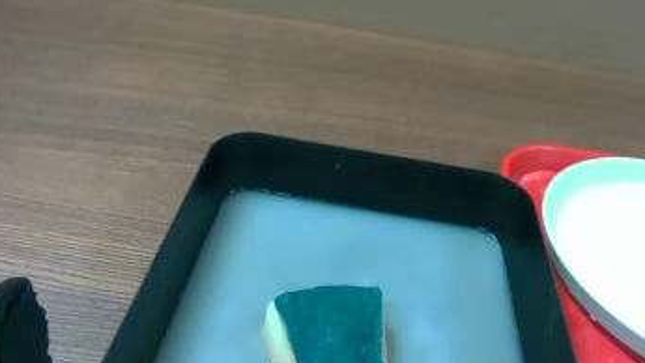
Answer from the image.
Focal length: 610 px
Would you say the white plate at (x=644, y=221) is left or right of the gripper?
right
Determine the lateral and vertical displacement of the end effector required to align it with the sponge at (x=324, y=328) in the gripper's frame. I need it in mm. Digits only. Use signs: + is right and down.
[-10, 134]
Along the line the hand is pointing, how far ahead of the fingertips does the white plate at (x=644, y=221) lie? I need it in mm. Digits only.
254
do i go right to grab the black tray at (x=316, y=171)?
No
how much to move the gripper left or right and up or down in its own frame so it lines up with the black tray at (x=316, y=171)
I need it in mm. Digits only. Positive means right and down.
[-19, 130]
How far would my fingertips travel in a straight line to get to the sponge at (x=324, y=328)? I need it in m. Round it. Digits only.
0.18
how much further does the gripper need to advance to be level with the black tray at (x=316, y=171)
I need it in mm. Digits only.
238
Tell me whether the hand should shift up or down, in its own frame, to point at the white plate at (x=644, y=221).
down
